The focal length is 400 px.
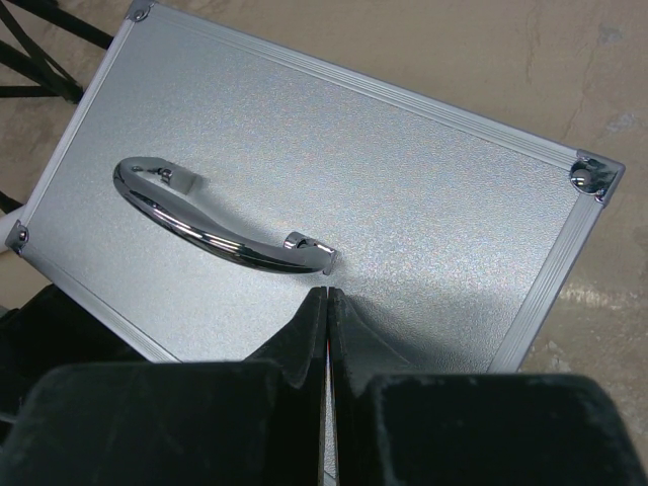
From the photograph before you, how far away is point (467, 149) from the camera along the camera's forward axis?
0.149m

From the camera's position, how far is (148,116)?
195 mm

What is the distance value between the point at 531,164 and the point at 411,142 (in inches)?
1.74

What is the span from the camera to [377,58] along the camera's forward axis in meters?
0.342

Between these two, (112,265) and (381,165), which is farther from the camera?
(112,265)

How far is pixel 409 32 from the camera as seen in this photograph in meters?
0.336

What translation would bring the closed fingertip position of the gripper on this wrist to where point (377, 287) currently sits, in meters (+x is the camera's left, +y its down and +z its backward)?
(-0.019, -0.004, -0.003)

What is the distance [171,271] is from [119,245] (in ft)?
0.108

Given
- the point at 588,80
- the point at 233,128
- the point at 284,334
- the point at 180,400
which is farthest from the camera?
the point at 588,80

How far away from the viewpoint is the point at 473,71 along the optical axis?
0.315 meters

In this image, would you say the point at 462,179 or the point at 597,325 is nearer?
the point at 462,179

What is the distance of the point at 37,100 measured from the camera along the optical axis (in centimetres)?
46.3

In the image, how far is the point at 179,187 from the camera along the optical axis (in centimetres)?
17.2

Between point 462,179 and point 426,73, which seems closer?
point 462,179

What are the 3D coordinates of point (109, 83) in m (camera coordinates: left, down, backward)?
(0.115, -0.086, -0.204)

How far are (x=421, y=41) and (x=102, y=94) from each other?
25.1 centimetres

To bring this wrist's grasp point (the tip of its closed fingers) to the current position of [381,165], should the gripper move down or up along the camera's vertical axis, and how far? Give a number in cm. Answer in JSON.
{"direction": "up", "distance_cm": 5.1}

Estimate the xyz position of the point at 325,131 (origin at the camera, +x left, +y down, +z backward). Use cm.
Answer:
(0.3, -5.0, -16.7)

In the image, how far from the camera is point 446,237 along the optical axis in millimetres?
148

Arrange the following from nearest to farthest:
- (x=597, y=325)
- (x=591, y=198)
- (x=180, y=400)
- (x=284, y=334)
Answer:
(x=180, y=400), (x=284, y=334), (x=591, y=198), (x=597, y=325)

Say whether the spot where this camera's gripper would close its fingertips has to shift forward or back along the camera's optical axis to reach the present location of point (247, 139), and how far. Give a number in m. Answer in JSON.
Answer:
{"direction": "forward", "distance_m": 0.028}

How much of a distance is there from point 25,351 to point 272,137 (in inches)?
6.78

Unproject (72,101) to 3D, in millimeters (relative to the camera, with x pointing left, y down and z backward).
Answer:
(282, -160, -427)

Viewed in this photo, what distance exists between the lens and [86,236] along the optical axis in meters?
0.195

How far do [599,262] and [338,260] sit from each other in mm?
212

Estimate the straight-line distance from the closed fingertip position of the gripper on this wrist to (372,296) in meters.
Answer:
0.017

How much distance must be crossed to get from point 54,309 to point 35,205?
0.062 meters
